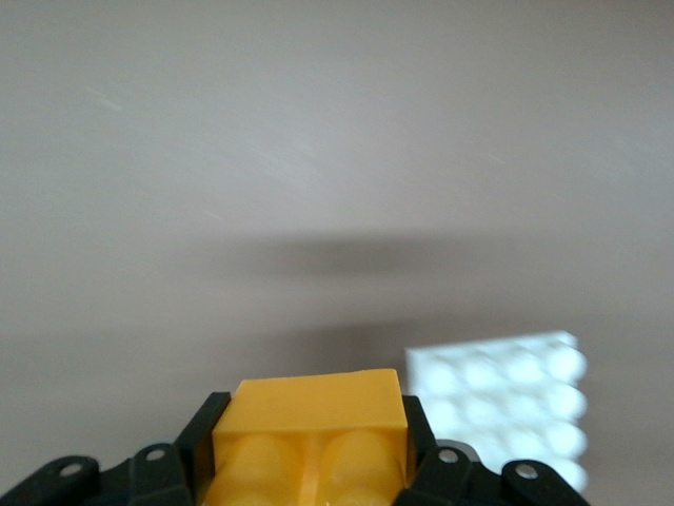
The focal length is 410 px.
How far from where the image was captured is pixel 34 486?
0.318 feet

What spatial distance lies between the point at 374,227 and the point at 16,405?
30.6 centimetres

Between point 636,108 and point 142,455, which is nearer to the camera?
point 142,455

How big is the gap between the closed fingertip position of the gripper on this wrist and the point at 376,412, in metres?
0.036

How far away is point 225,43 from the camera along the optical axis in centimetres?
27.9

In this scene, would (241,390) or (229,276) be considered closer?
(241,390)

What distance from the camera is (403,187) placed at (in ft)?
0.980

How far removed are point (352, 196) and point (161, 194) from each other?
0.137 metres

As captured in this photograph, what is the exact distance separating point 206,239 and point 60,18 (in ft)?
0.573

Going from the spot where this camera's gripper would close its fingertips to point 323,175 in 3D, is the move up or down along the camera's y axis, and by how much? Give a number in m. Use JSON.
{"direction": "up", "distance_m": 0.121}

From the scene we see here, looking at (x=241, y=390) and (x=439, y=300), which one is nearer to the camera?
(x=241, y=390)

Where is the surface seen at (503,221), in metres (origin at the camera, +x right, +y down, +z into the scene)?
(0.123, -0.027, 0.306)

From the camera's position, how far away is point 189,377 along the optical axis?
314mm

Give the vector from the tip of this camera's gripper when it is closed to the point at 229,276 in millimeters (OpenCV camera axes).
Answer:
(-72, -48, 139)

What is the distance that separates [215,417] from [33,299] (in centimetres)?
24.7

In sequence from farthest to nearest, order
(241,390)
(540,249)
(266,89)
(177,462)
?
(540,249)
(266,89)
(241,390)
(177,462)

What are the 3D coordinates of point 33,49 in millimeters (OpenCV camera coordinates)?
(-207, -141, 274)

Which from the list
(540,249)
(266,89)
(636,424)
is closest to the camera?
(266,89)

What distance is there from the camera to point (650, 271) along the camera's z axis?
318mm

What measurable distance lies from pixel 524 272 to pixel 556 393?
0.098 m

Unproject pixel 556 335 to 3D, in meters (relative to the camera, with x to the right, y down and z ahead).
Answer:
(0.170, 0.062, 0.319)

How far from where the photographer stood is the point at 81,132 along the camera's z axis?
28.3cm

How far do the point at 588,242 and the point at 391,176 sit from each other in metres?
0.162

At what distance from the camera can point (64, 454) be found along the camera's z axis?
1.048 feet

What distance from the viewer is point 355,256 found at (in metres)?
0.305

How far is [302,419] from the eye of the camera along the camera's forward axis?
0.442 ft

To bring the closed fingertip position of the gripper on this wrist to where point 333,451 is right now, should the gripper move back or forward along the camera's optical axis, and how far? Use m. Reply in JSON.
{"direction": "back", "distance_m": 0.041}
